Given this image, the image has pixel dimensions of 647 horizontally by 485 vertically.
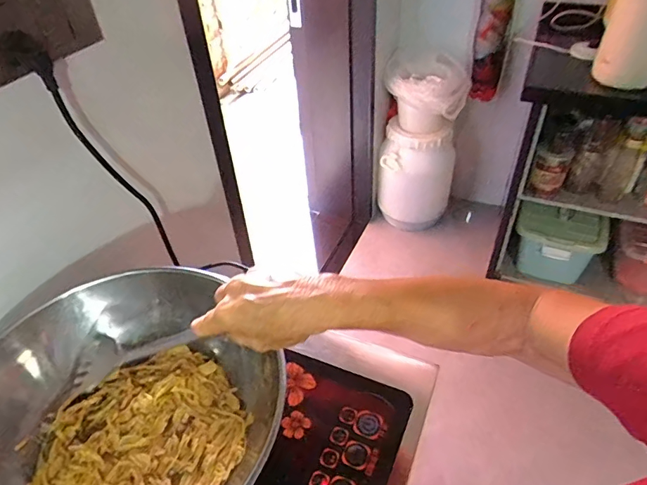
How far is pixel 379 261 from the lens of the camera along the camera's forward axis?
2029 millimetres

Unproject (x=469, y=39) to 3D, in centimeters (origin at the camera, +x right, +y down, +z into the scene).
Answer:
(44.4, -61.8, 139.5)

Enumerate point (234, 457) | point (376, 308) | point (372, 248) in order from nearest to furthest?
point (376, 308) → point (234, 457) → point (372, 248)

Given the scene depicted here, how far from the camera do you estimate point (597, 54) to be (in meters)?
1.205

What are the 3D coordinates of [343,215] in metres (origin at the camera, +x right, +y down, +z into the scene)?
(0.082, -0.110, 1.868)

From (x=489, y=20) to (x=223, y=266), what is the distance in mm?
1135

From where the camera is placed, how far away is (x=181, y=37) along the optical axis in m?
0.714

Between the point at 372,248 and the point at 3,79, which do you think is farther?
the point at 372,248

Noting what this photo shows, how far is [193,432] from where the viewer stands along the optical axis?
1.519 feet

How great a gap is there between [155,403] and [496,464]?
1066 millimetres

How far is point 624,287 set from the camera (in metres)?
1.580

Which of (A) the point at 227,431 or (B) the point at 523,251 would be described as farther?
(B) the point at 523,251

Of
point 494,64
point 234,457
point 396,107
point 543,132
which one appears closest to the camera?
point 234,457

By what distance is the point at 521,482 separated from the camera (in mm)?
1199

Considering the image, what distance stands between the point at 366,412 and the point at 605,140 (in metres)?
1.237

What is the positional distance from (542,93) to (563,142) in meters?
0.207

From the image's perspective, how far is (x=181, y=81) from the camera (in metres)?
0.756

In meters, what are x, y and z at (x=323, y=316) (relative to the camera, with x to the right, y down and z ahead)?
(0.000, 0.058, 0.357)

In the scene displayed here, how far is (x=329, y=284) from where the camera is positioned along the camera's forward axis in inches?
14.51

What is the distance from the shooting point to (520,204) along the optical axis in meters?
1.469

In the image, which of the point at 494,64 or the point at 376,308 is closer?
the point at 376,308

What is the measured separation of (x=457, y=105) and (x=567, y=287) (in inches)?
30.30

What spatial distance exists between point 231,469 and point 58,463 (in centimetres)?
17.8
